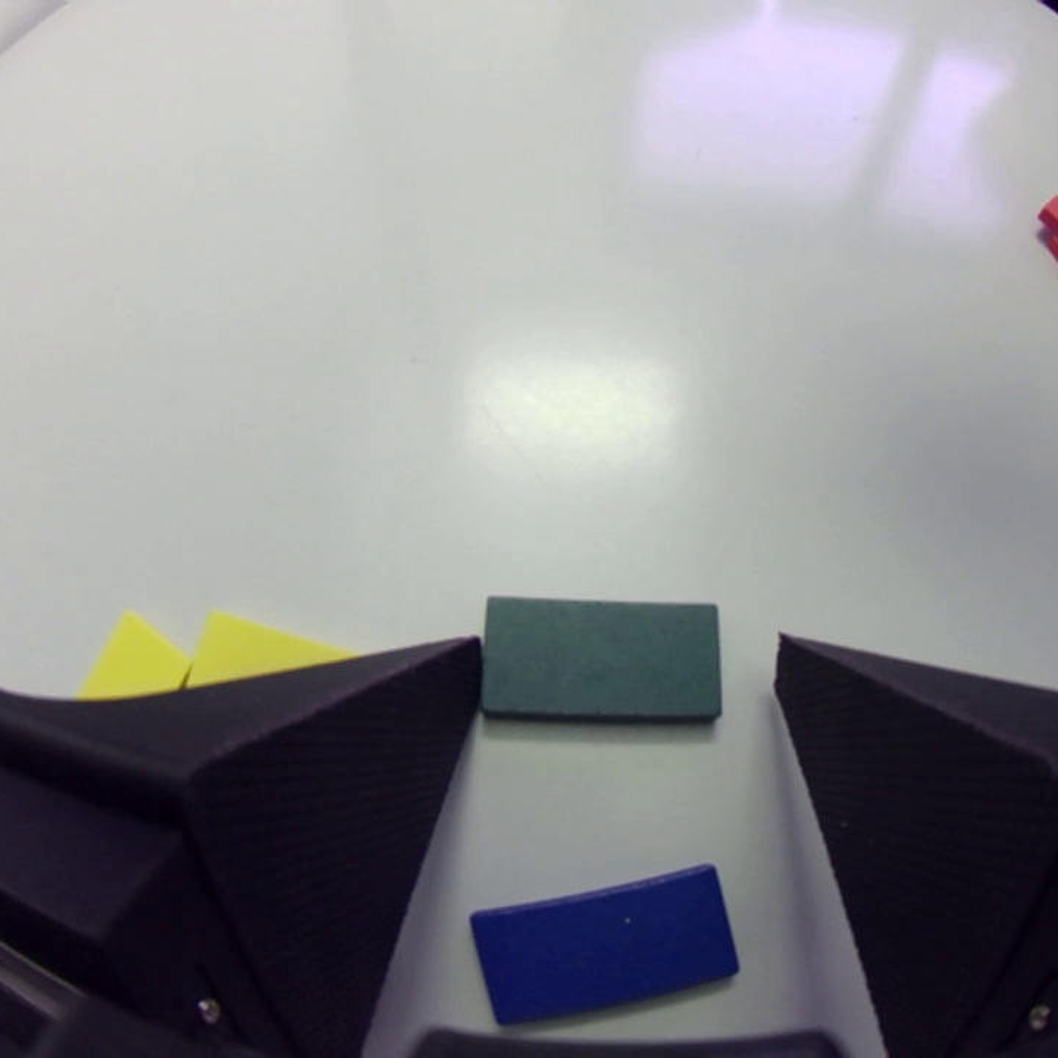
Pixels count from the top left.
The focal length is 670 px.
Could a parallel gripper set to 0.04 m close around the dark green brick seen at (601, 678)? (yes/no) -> Yes.
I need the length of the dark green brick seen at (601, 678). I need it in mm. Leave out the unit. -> 42
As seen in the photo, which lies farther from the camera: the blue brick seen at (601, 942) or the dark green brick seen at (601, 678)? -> dark green brick
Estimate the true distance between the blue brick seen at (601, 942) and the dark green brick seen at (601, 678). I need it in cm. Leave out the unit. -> 4.7
